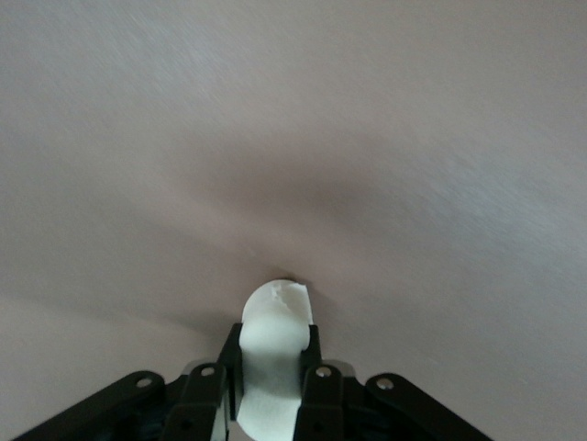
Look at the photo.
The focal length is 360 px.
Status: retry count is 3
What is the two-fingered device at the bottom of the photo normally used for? It is used to grasp and hold objects so they can be picked up and moved.
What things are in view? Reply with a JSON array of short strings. ["two-fingered gripper", "rounded pale object", "plain smooth surface"]
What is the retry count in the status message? 3
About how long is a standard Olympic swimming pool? An Olympic swimming pool is 50 metres long.
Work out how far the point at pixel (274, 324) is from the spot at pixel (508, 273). 10.8 centimetres.
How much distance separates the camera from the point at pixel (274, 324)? 13.2 centimetres.
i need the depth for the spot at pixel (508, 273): 15.9 centimetres.
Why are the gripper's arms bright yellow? They aren't yellow; they're black.
